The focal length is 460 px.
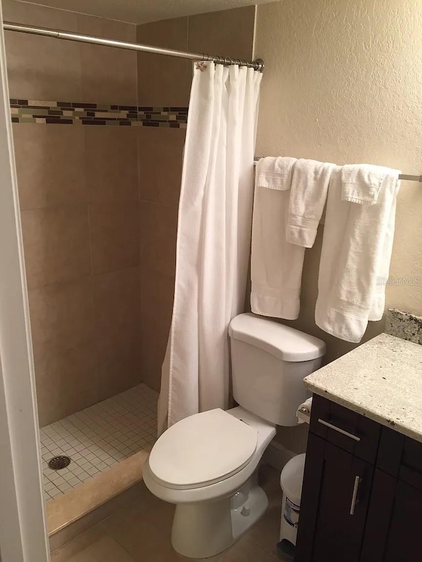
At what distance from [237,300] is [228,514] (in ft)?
2.93

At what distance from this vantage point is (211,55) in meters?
1.88

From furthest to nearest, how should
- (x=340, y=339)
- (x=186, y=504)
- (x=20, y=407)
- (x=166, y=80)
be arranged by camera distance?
1. (x=166, y=80)
2. (x=340, y=339)
3. (x=186, y=504)
4. (x=20, y=407)

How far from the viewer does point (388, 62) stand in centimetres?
156

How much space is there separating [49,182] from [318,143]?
4.13 feet

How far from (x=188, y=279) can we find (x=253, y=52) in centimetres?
98

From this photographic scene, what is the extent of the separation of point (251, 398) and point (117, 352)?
1.06 meters

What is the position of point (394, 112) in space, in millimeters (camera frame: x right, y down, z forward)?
(626, -576, 1585)

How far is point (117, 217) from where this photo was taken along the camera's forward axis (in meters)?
2.54

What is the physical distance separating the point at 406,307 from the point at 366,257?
249 mm

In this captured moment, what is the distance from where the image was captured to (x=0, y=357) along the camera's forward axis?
0.49 m

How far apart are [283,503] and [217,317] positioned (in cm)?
78

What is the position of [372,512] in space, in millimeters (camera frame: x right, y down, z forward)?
(478, 688, 1378)

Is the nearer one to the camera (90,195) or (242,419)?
(242,419)

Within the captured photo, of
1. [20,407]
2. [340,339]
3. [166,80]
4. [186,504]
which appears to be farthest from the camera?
[166,80]

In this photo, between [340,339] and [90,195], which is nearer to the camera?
[340,339]

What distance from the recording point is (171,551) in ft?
6.15

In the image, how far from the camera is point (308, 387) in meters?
1.44

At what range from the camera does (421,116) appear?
1525 mm

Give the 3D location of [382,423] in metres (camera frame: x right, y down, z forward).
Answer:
(0.47, 0.39, 1.28)

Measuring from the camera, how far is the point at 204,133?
1.78 meters

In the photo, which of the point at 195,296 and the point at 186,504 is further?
the point at 195,296

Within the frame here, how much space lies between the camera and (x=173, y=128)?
2.30 metres
